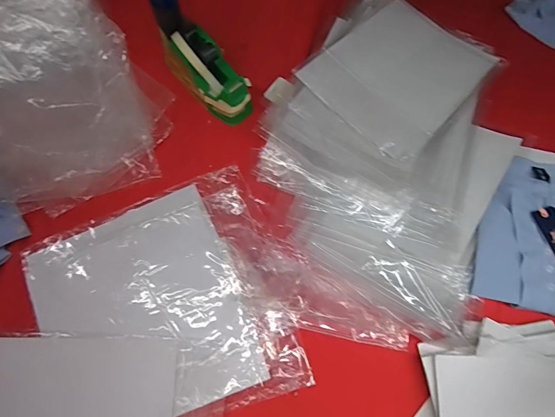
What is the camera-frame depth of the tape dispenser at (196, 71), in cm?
55.6
